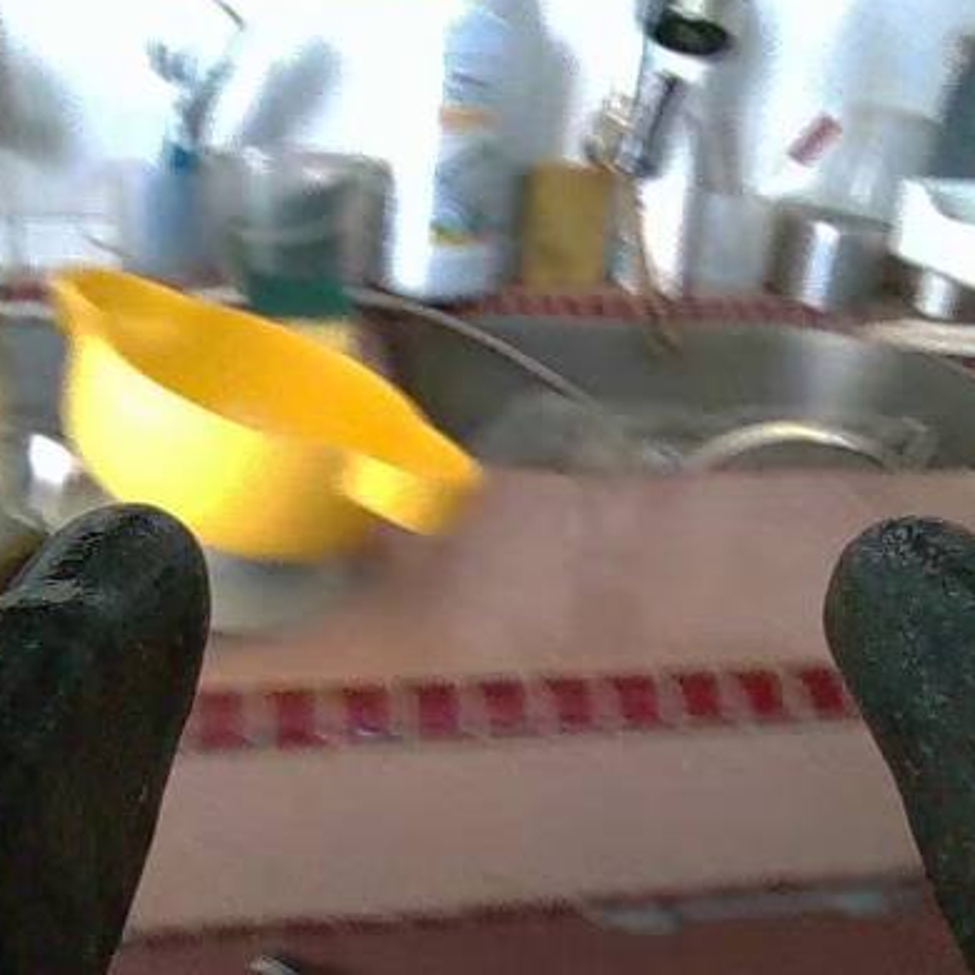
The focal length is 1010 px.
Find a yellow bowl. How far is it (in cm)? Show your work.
Position in the image: (206, 413)
Edges: (68, 357), (448, 526)
Span in the image = √((448 − 68)² + (526 − 357)²) = 416 px
Actual span ≈ 11.8 cm
Distance = focal length × actual span ÷ span in the image = 1010 × 11.8 ÷ 416 = 28.6 cm
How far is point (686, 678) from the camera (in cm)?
29.6
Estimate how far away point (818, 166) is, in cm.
76.9
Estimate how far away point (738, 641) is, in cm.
31.4
